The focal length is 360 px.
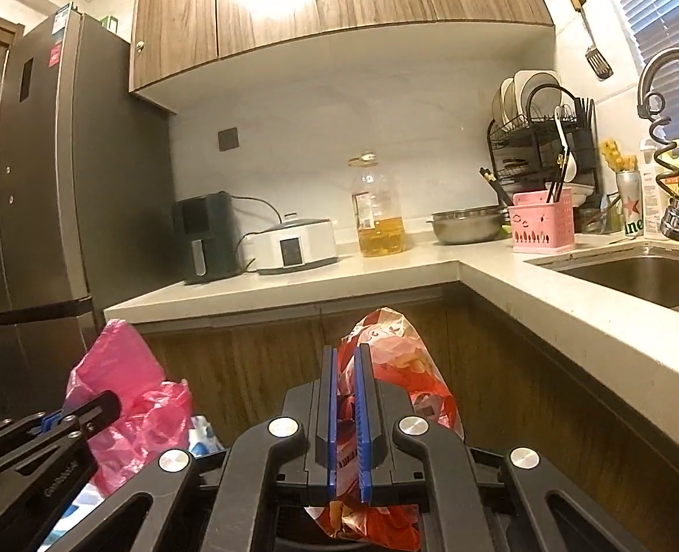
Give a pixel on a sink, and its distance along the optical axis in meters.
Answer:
(646, 273), 0.582 meters

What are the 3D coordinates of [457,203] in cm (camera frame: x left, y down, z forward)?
(-45.9, -28.1, 132.2)

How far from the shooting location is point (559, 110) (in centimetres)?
83.4

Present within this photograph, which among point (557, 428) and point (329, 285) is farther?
point (329, 285)

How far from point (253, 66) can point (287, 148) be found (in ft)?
1.195

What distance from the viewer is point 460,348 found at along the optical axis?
32.51 inches

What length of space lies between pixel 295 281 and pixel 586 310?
0.682 m

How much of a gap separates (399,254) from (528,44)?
1000 mm

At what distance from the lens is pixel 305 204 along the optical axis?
135.8 cm

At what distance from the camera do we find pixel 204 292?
3.068 ft

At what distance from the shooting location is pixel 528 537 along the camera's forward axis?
45 mm

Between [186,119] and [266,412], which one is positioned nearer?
[266,412]

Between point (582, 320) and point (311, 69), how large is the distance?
1.281 meters

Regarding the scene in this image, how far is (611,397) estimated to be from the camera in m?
0.257

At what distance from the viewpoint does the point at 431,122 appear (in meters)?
1.282

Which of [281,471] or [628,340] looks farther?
[628,340]

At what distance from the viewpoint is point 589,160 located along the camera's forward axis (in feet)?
2.869

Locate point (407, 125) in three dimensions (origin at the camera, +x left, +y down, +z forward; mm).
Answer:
(-264, -585, 1292)
